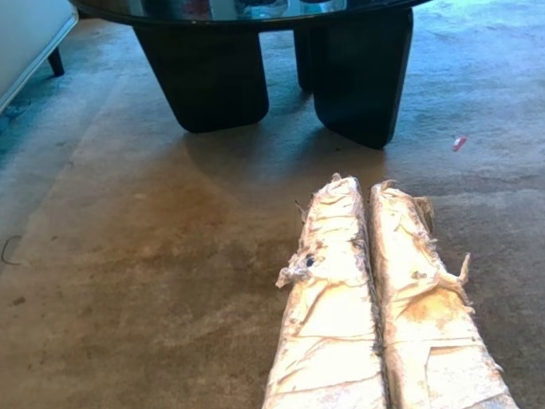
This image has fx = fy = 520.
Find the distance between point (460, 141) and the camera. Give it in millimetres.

Approx. 1224 mm

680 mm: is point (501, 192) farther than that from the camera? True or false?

True

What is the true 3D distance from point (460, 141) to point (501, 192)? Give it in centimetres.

Approx. 20.5 cm

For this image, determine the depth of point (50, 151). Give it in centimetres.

Approx. 141.8 cm

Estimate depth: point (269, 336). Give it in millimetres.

Approx. 869 mm

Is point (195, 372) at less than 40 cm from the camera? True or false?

False

